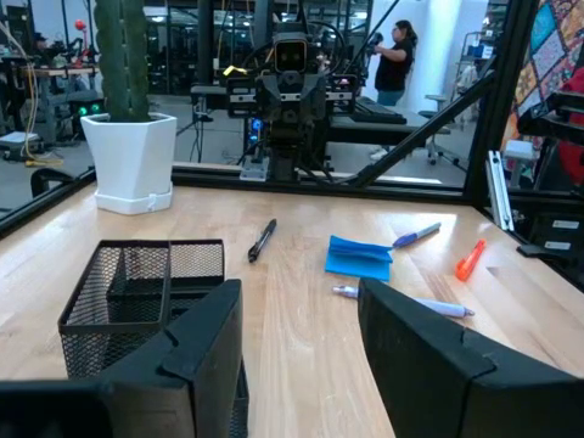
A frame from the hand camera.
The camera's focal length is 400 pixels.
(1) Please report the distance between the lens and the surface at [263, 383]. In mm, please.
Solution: About 310 mm from the camera.
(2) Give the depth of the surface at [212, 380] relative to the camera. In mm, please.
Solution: 69 mm, roughly.
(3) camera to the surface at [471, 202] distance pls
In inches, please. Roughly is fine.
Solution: Maybe 31 in.
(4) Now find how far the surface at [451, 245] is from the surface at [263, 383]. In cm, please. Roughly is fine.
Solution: About 40 cm.
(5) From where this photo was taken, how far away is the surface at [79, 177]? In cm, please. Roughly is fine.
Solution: 69 cm from the camera.
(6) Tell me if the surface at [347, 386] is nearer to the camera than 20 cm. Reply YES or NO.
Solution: NO
